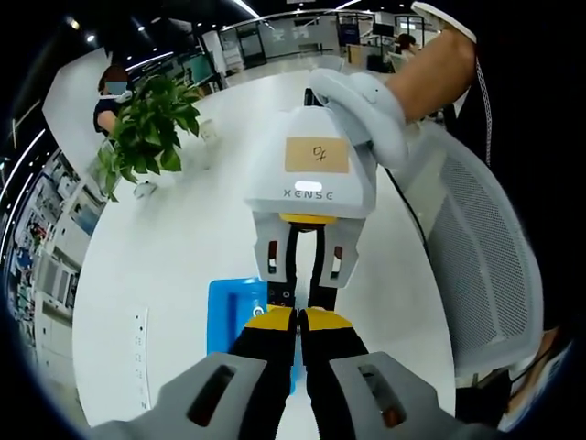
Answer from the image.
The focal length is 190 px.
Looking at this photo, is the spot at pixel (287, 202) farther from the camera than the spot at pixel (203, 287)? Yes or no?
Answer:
No
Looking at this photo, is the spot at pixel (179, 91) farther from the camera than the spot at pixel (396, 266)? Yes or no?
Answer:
Yes
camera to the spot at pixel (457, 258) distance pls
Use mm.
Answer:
251
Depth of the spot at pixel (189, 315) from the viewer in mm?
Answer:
287
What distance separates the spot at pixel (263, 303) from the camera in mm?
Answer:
285
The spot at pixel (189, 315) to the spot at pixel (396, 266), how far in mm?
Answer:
379
